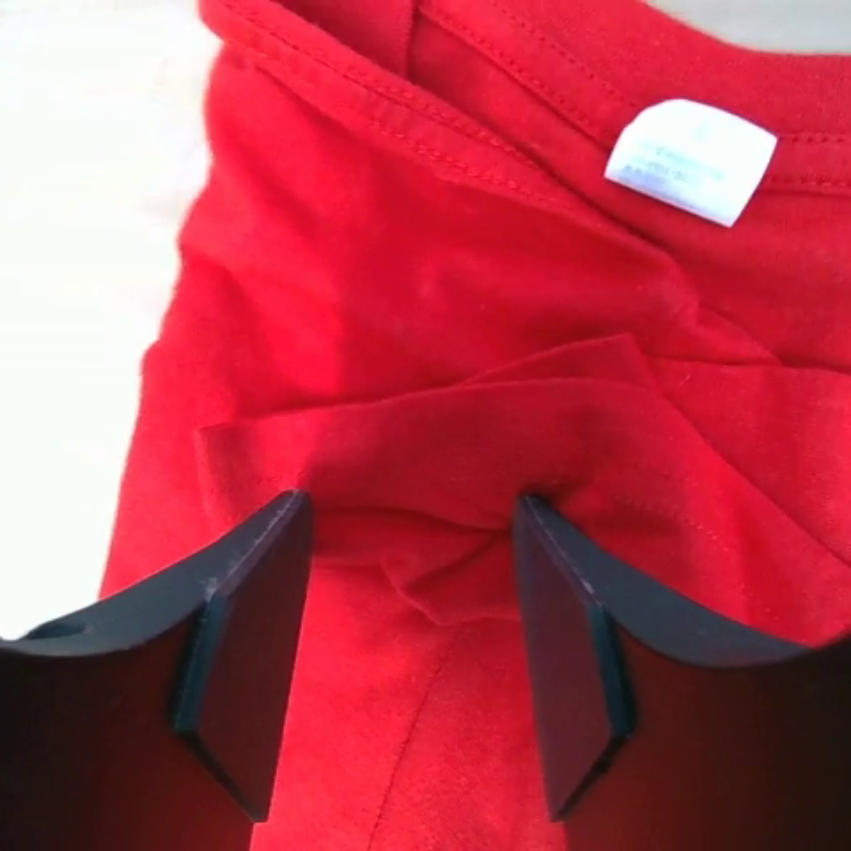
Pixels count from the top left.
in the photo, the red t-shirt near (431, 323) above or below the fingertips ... above
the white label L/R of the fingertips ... right
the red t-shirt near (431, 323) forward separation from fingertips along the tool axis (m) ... 0.025
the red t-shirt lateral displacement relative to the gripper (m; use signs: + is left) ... -0.005
